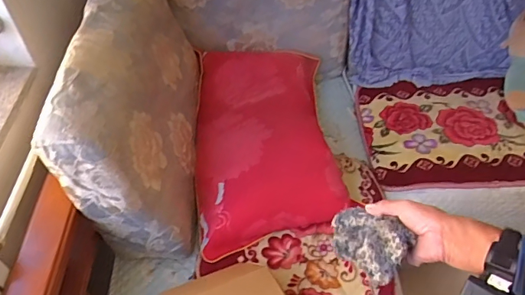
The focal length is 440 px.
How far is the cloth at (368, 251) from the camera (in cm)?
64.3
